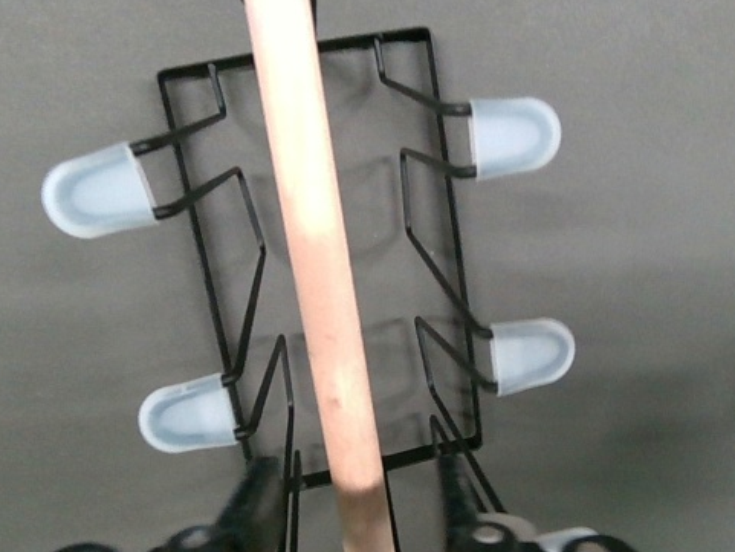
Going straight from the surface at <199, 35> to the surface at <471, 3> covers 14 centimetres.
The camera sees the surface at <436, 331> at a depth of 34 centimetres.
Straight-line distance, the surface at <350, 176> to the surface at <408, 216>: 4 centimetres.
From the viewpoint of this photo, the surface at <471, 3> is 30 centimetres away.
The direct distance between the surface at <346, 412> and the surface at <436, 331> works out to 18 centimetres.
